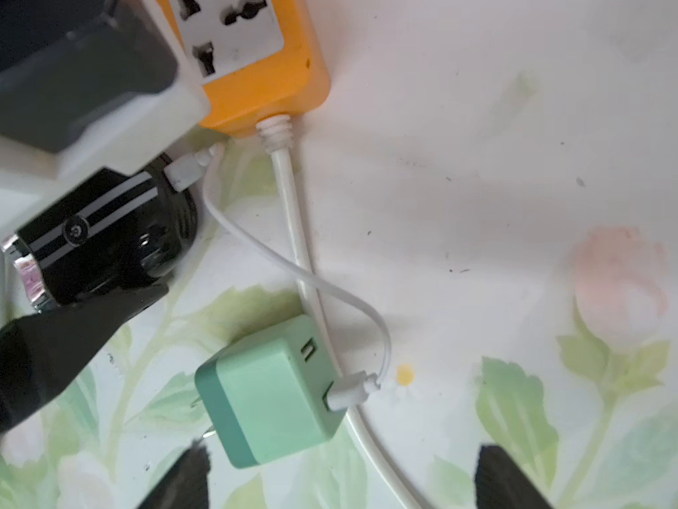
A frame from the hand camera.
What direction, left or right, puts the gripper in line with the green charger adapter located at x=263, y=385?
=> Left
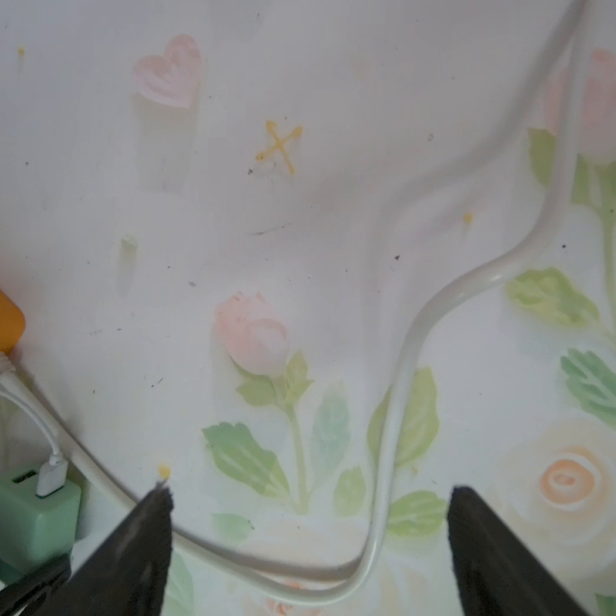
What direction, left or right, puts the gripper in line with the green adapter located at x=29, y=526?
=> Left
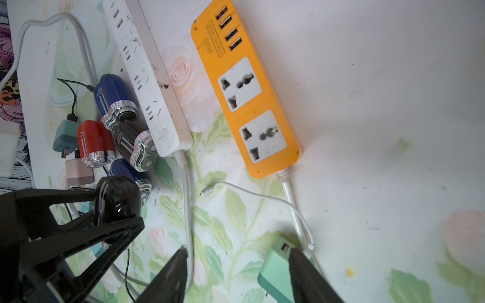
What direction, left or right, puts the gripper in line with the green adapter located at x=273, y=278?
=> Right
